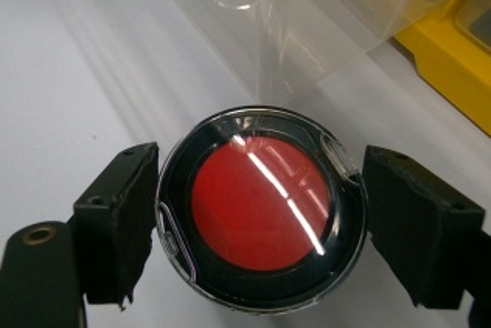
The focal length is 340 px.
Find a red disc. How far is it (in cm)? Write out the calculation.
Position in the image: (260, 204)
Endpoints: (191, 200), (328, 206)
Apparent size = √((328 - 191)² + (206 - 200)²) = 137 px
Actual size ≈ 3.5 cm
Depth = focal length × actual size / apparent size = 340 × 3.5 / 137 = 8.7 cm
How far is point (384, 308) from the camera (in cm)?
13.6
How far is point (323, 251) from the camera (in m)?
0.081
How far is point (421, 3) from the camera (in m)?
0.155
